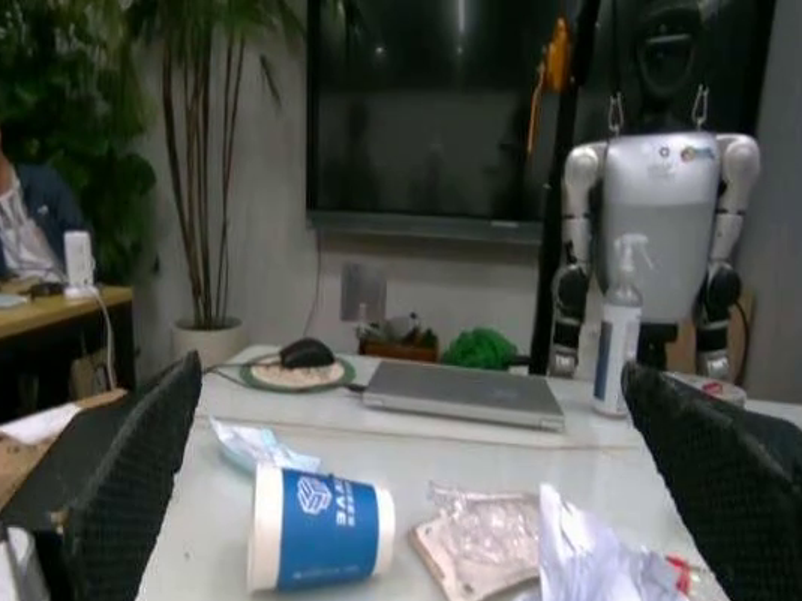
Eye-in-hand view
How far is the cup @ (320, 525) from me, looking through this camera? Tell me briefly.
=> Close to 395 mm.
